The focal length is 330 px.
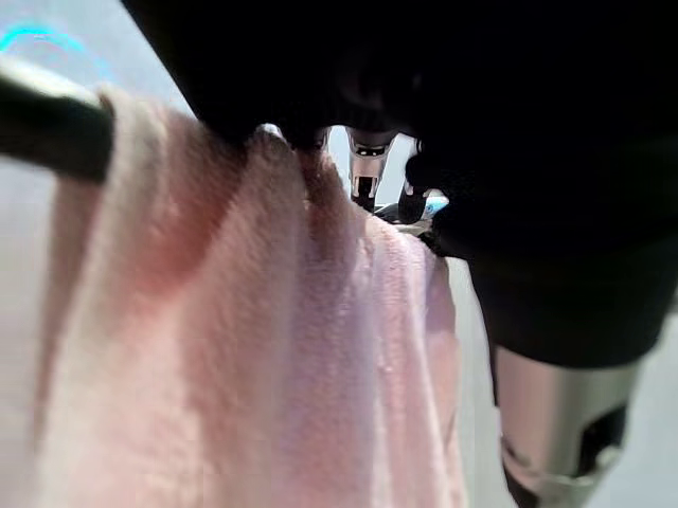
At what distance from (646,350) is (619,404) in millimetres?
22

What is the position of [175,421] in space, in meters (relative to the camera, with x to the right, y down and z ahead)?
(-0.055, 0.048, 0.107)

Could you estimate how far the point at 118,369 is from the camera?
106mm

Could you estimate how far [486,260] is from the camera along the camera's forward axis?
71 millimetres

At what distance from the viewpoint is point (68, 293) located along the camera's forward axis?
10.1cm

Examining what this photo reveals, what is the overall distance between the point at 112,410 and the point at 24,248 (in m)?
0.074

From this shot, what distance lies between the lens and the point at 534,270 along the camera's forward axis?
2.57 inches

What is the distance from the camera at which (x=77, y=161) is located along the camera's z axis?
0.292 ft

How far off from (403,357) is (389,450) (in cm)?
4.7

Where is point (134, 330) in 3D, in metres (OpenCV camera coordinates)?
(-0.068, 0.019, 0.107)

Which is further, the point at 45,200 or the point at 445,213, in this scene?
the point at 45,200

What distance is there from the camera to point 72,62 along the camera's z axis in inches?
5.92

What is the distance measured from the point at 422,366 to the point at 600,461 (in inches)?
3.82

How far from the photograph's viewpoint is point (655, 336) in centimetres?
7.0

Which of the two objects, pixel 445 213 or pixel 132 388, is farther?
pixel 132 388

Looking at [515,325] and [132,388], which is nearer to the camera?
[515,325]

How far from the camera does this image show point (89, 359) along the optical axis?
104 mm

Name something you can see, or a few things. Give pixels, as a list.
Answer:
- rail (48, 123)
